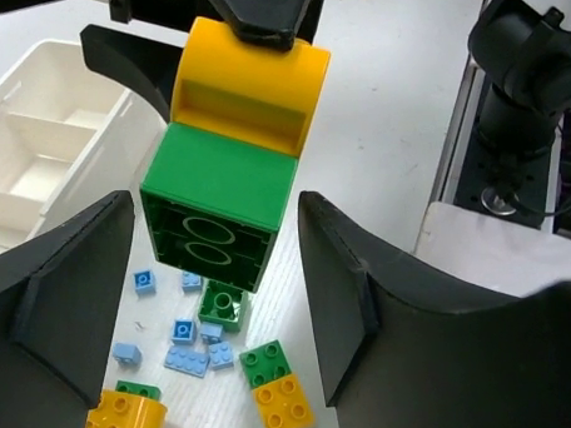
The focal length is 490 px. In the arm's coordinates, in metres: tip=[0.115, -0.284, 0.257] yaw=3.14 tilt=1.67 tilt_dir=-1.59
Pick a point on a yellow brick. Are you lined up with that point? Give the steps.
Yellow brick: pixel (286, 416)
Spot straight below the gripper: (221, 201)
Offset right in the picture ≈ 0.005 m
Offset up in the picture ≈ 0.004 m
Picture right, in the arm's axes = (cos(yaw), sin(yaw)) = (cos(3.14), sin(3.14)) = (-1.000, 0.002)
Picture up, in the arm's axes = (-sin(yaw), cos(yaw)) = (-0.002, -1.000)
Move = offset right * picture right + offset up * picture up = 0.005 * (-1.000, 0.002) + 0.004 * (-0.002, -1.000) = (-0.005, -0.004) m
Goal = tip + move = (0.115, -0.284) + (-0.005, -0.004) = (0.110, -0.288) m
Distance to move = sqrt((-0.005)^2 + (-0.004)^2) = 0.006 m
Lined up (within 0.02 m)? 0.006 < 0.02, so yes
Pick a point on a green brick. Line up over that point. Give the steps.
Green brick: pixel (214, 190)
Spot straight below the gripper: (221, 201)
Offset right in the picture ≈ 0.005 m
Offset up in the picture ≈ -0.025 m (measured in the arm's xy plane; from this camera angle, the point appears above the landing spot)
Picture right, in the arm's axes = (cos(yaw), sin(yaw)) = (cos(3.14), sin(3.14)) = (-1.000, 0.002)
Picture up, in the arm's axes = (-sin(yaw), cos(yaw)) = (-0.002, -1.000)
Move = offset right * picture right + offset up * picture up = 0.005 * (-1.000, 0.002) + (-0.025) * (-0.002, -1.000) = (-0.005, 0.025) m
Goal = tip + move = (0.115, -0.284) + (-0.005, 0.025) = (0.110, -0.259) m
Distance to move = sqrt((-0.005)^2 + 0.025^2) = 0.025 m
Already lined up (within 0.02 m)? 0.025 >= 0.02, so no
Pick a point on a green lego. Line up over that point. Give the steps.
Green lego: pixel (222, 307)
Spot straight below the gripper: (221, 201)
Offset right in the picture ≈ -0.038 m
Offset up in the picture ≈ 0.081 m (measured in the arm's xy plane; from this camera angle, the point appears below the landing spot)
Picture right, in the arm's axes = (cos(yaw), sin(yaw)) = (cos(3.14), sin(3.14)) = (-1.000, 0.002)
Picture up, in the arm's axes = (-sin(yaw), cos(yaw)) = (-0.002, -1.000)
Move = offset right * picture right + offset up * picture up = -0.038 * (-1.000, 0.002) + 0.081 * (-0.002, -1.000) = (0.038, -0.081) m
Goal = tip + move = (0.115, -0.284) + (0.038, -0.081) = (0.153, -0.365) m
Distance to move = sqrt(0.038^2 + (-0.081)^2) = 0.089 m
Already lined up (within 0.02 m)? 0.089 >= 0.02, so no
